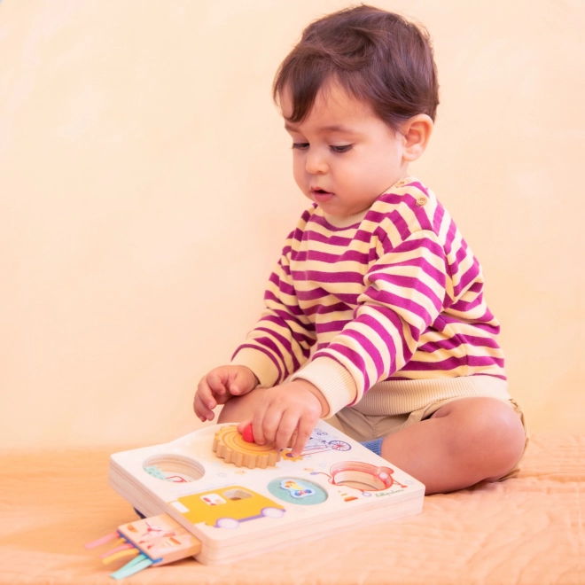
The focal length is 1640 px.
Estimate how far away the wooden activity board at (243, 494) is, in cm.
119.0
